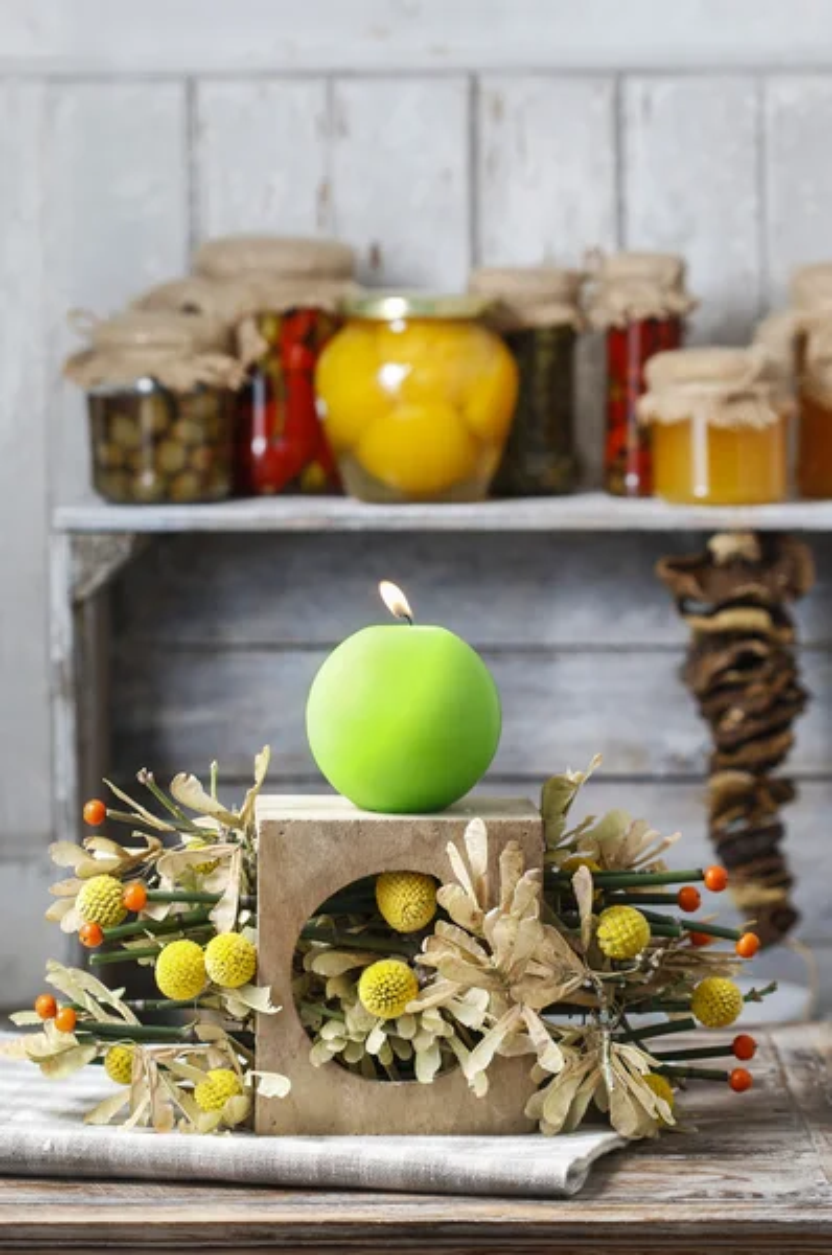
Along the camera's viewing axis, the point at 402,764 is 1.4 metres out.
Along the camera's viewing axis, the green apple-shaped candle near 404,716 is 1.4 metres out.
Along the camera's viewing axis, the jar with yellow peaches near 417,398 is 2.0 metres out.
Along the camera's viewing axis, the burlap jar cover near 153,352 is 2.0 metres out.
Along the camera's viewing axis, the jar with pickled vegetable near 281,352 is 2.1 metres out.
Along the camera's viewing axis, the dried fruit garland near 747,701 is 2.0 metres out.
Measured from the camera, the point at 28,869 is 2.2 metres away.
